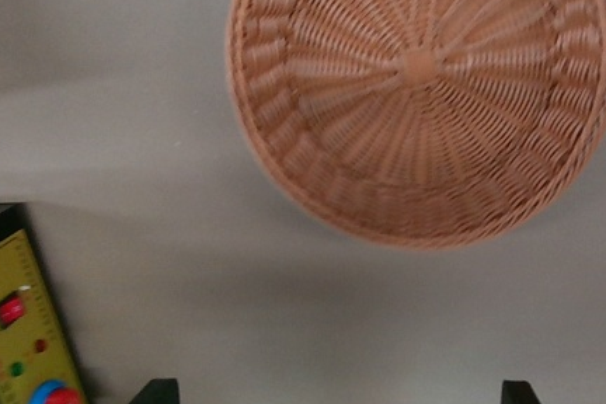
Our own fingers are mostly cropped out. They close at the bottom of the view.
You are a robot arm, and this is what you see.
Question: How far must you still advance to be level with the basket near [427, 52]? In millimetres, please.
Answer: 299 millimetres

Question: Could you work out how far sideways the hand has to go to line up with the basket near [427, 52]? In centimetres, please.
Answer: right 4.7 centimetres

